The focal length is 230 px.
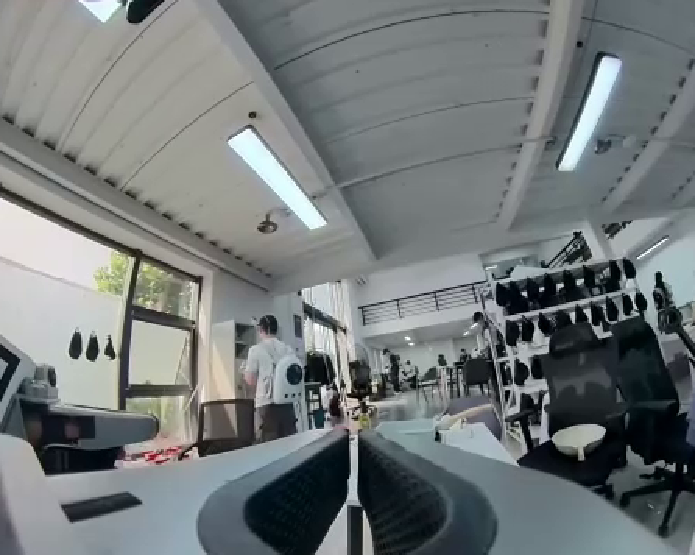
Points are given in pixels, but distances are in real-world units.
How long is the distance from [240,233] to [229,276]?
2.647 feet

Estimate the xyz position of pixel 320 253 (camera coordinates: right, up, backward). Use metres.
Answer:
(-0.400, 0.360, -3.507)

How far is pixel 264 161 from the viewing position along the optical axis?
157.8 centimetres

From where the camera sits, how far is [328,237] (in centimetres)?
317.5

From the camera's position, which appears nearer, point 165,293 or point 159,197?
point 159,197

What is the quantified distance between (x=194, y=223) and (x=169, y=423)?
2.47m

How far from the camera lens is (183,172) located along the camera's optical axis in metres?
1.85

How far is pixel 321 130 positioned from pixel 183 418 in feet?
11.59

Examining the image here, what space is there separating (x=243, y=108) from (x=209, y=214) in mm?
1306

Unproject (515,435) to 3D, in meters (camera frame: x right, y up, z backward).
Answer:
(2.018, -1.804, -2.063)

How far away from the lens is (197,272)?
295.5cm

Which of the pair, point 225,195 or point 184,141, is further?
point 225,195

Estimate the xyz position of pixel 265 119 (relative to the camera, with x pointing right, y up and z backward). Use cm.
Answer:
(-59.9, 119.6, -160.9)

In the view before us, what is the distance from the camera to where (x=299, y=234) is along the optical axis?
3.04 meters

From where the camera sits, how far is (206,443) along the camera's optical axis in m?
1.44

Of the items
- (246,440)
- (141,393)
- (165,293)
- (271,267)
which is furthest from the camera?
(271,267)

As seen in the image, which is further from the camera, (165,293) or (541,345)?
(165,293)

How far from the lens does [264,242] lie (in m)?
3.08

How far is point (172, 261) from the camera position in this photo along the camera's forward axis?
2.62m

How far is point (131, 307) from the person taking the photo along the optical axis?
2030mm

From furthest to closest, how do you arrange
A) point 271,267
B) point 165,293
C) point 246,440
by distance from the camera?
point 271,267 → point 165,293 → point 246,440

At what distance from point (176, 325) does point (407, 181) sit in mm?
3189

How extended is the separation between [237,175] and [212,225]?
84.7cm
